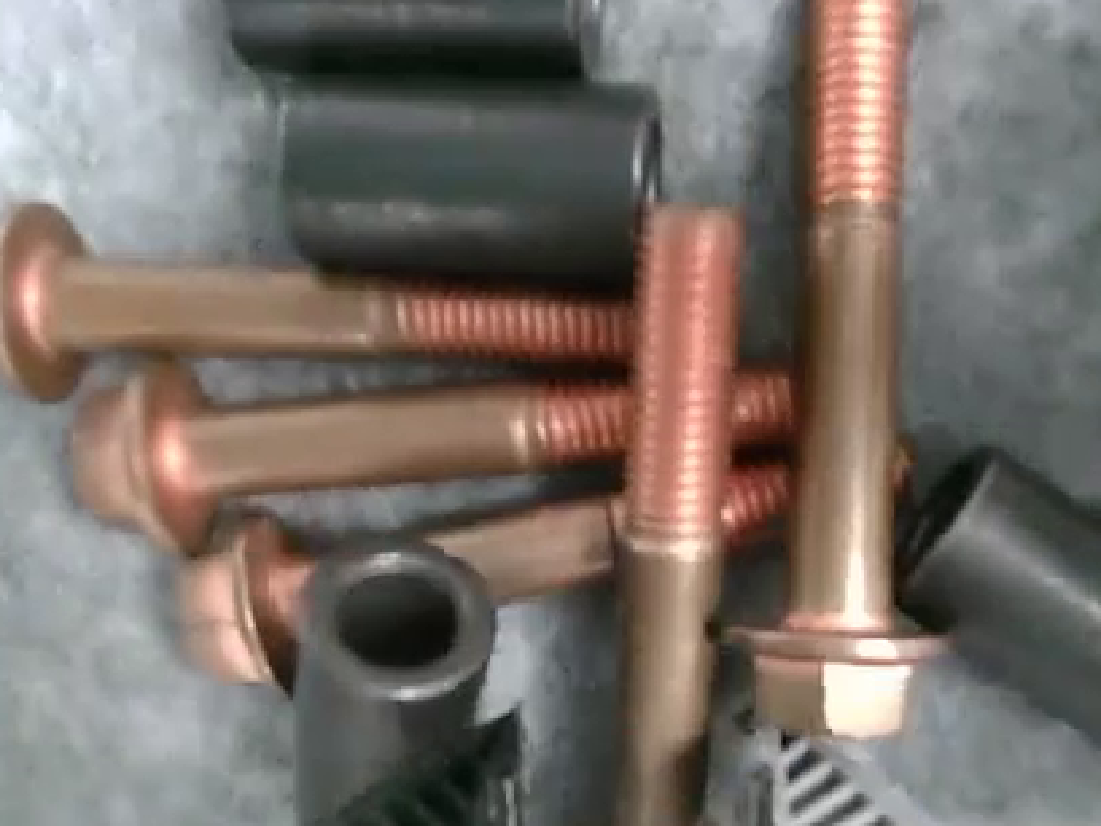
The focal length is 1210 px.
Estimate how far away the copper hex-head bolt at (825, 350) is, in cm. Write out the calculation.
Actual size ≈ 6.6 cm
Edge pixels: (812, 7), (840, 736)
Size in pixels = √((840 − 812)² + (736 − 7)²) = 730 px
Distance from the camera = focal length × actual size ÷ size in pixels = 1210 × 6.6 ÷ 730 = 10.9 cm
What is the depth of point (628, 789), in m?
0.118
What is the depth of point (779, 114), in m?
0.118
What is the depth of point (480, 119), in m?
0.110
